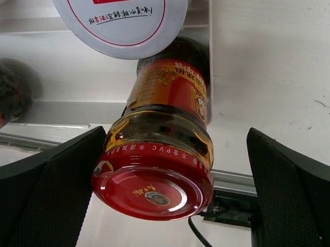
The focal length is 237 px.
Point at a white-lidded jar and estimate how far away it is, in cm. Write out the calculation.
Pixel: (122, 3)
Opposite edges: (56, 8), (188, 8)
Size in the image = 188 - 56 = 132 px
True size ≈ 6.1 cm
Depth = focal length * true size / size in the image = 237 * 6.1 / 132 = 11.0 cm
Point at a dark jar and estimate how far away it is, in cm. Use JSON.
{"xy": [8, 96], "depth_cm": 22.7}
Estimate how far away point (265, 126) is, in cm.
27.2
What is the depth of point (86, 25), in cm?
11.2
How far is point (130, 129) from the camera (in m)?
0.112
